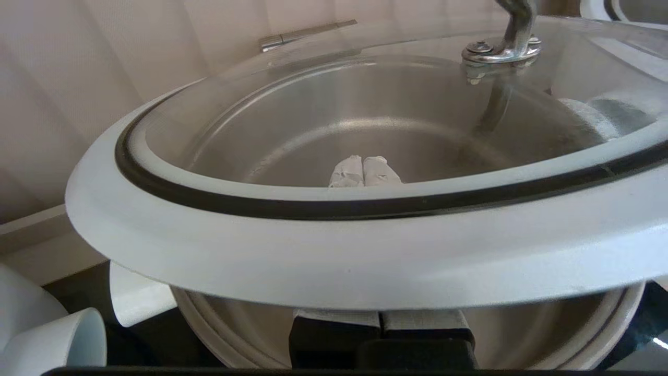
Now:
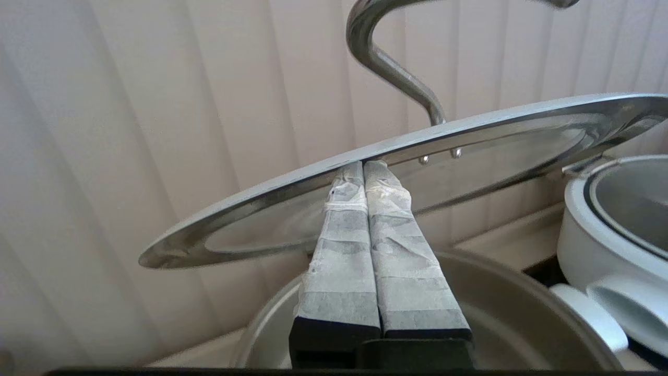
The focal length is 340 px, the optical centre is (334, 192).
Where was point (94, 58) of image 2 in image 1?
out of view
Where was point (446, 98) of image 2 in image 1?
out of view
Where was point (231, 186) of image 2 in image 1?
out of view
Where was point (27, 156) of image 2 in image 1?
out of view
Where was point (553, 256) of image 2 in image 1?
[548, 89]
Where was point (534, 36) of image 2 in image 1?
out of view
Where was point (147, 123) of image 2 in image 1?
out of view
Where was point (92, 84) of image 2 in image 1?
out of view
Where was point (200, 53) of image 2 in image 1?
out of view
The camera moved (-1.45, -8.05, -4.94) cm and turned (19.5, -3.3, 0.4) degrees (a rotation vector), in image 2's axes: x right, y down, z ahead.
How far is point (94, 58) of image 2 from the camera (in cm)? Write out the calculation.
In image 1: out of view, so can't triangulate
Estimated depth ≈ 29.3 cm
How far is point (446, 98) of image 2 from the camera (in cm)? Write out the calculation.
In image 1: out of view, so can't triangulate
Estimated depth ≈ 43.3 cm
